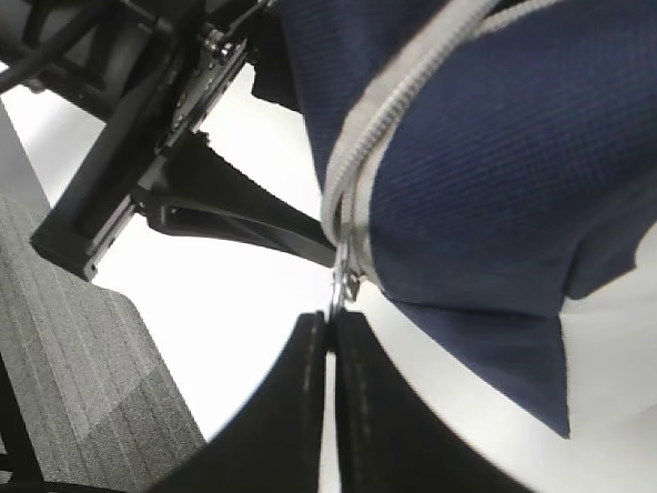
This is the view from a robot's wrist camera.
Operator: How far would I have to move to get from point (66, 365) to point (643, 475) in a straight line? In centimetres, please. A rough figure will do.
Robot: 140 cm.
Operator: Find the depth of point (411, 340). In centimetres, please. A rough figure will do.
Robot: 29 cm.
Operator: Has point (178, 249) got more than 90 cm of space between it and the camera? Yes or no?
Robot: No.
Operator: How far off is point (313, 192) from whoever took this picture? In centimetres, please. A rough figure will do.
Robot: 36 cm.
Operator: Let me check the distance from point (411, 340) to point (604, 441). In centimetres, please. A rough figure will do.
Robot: 10 cm.
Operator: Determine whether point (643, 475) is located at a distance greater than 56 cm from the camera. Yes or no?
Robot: No.
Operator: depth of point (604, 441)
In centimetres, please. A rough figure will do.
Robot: 24 cm.
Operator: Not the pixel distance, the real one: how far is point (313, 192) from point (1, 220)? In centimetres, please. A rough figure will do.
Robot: 172 cm.
